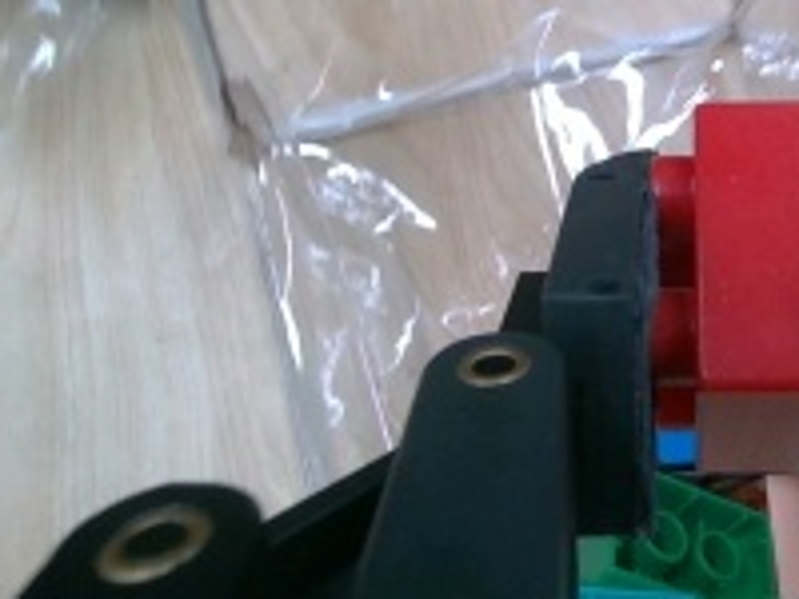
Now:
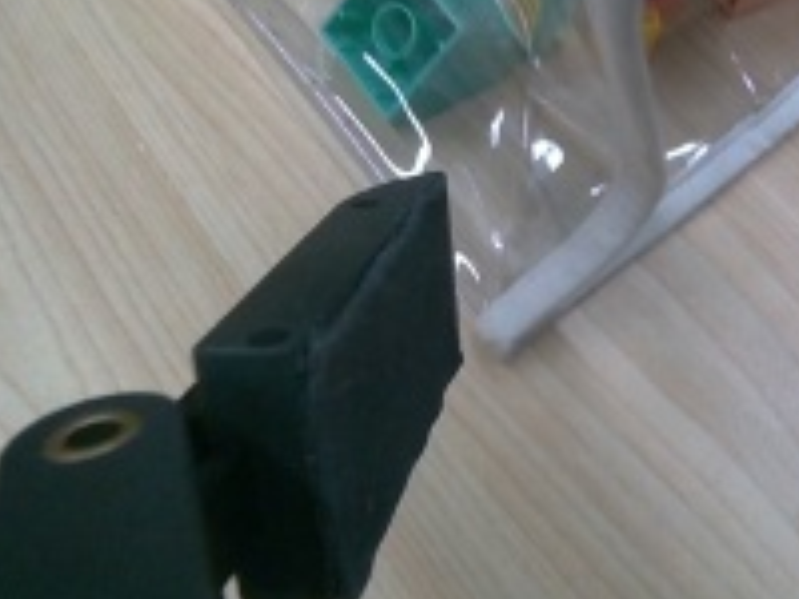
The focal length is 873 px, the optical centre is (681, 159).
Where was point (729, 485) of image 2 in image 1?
out of view
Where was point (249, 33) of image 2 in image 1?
hidden
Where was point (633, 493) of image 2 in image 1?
out of view
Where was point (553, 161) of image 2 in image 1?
out of view
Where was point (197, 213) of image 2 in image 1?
out of view
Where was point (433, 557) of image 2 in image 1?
out of view
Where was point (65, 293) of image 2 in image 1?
out of view
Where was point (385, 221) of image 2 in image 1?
on the gripper
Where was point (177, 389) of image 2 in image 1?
out of view
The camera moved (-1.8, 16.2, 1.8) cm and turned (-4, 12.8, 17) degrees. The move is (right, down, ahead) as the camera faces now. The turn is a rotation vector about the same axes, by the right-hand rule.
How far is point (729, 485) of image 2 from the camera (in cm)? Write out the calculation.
Same point in image 1: out of view, so can't triangulate
Estimated depth: about 19.7 cm
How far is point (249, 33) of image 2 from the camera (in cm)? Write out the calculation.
Same point in image 1: hidden, so can't triangulate
Estimated depth: about 22.1 cm
